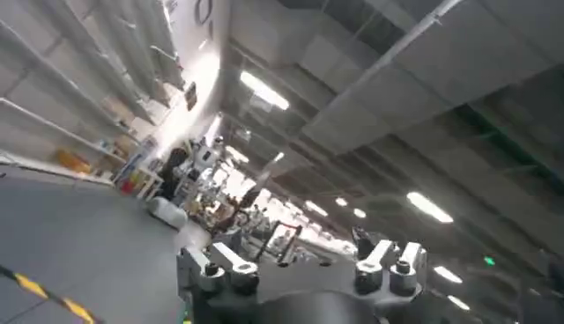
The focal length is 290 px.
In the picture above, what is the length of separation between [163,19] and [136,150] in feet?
7.302

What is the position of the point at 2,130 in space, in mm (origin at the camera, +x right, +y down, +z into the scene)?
(-1923, -251, 1963)

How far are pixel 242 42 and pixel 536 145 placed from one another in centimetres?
462.0

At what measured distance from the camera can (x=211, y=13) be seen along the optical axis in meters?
4.000

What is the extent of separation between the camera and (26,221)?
1.479 metres

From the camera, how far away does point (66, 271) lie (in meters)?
1.236

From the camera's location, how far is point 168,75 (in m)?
3.518

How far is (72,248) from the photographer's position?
149.7 cm

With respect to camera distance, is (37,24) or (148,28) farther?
(148,28)

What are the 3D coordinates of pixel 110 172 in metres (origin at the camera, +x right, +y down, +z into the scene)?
(-2.325, 0.058, 3.852)

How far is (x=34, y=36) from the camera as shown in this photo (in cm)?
178.9

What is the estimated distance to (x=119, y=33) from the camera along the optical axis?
7.947 feet

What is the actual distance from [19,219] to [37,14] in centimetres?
121.4

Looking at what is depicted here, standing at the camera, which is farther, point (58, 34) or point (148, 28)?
point (148, 28)

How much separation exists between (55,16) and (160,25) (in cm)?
85.4

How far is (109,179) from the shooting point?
3.804 m

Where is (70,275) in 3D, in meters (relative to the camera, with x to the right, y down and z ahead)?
(-0.916, 0.456, 1.227)

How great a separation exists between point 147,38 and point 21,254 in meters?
2.285

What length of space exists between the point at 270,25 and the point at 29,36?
342.7 centimetres

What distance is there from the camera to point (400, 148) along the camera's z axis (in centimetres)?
497.6
